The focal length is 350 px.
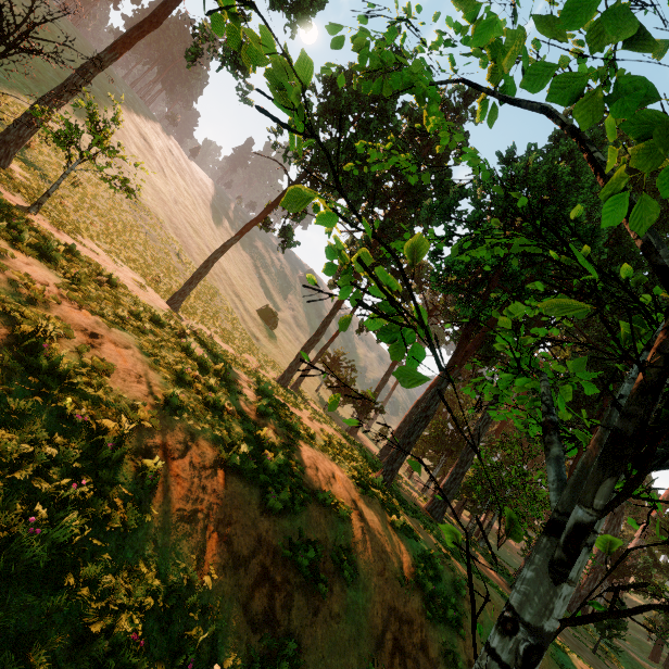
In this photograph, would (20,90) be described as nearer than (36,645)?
No

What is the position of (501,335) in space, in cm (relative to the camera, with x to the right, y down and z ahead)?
(282, 1, 593)

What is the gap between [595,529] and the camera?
2.36 metres

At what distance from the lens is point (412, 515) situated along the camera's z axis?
14.2 meters

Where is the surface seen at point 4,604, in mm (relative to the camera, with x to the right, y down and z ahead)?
(-3443, 2818, 3583)

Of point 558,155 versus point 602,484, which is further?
point 558,155

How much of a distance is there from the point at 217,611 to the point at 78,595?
240cm

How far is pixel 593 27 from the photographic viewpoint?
5.80 ft

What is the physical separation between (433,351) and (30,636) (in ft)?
16.7

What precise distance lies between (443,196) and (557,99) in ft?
83.7

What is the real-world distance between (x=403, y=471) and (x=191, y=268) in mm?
42461

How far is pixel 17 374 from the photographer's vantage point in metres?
5.15

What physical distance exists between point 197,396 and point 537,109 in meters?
8.92

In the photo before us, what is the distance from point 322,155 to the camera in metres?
20.6

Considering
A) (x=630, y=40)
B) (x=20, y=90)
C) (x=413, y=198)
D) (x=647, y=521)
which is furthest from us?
(x=20, y=90)

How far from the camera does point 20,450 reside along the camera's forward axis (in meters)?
4.50

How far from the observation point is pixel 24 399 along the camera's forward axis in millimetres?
4870

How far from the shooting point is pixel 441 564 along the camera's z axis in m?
11.8

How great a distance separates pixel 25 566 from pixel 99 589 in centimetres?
96

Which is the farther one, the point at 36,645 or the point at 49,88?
the point at 49,88

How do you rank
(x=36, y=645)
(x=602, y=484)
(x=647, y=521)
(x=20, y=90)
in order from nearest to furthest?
1. (x=602, y=484)
2. (x=36, y=645)
3. (x=647, y=521)
4. (x=20, y=90)

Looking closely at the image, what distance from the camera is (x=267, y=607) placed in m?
6.56

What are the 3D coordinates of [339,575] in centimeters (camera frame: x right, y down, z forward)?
(11, 574, 832)
